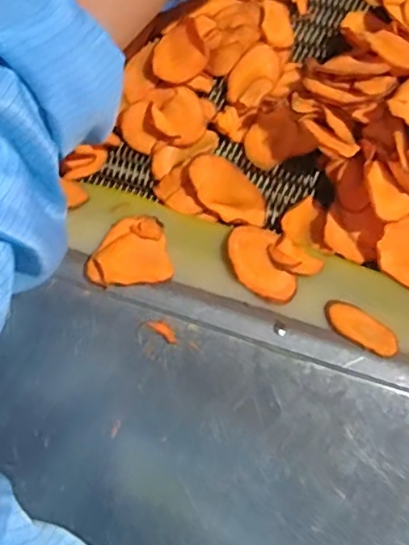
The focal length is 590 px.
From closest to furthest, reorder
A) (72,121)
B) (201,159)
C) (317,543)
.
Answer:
(72,121)
(317,543)
(201,159)

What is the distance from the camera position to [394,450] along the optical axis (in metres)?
0.377

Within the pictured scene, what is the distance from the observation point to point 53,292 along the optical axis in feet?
1.294

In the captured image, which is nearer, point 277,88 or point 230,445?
point 230,445

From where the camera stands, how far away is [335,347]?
1.259ft

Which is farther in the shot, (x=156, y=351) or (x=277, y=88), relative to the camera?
(x=277, y=88)

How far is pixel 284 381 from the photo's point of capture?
1.259 ft

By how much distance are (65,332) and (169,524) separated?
0.415 ft

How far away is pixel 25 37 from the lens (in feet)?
0.944

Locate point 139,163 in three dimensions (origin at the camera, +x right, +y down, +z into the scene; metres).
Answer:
(-0.052, -0.087, 0.462)

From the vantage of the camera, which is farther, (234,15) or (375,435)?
(234,15)

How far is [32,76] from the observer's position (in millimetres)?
297

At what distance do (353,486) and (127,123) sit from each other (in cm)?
28.8

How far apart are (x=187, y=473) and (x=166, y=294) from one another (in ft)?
0.340

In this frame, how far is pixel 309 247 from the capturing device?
16.97 inches

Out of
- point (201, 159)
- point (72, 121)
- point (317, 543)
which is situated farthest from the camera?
point (201, 159)

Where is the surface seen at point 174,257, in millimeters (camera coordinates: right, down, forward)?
(-21, -12, 408)

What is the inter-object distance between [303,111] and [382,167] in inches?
2.80

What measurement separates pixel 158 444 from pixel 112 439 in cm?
2.8

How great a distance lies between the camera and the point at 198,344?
1.270 feet

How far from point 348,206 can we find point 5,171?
24.9cm

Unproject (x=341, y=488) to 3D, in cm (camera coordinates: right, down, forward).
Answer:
(7.9, 12.0, 37.5)

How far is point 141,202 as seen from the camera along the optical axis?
42.9 cm
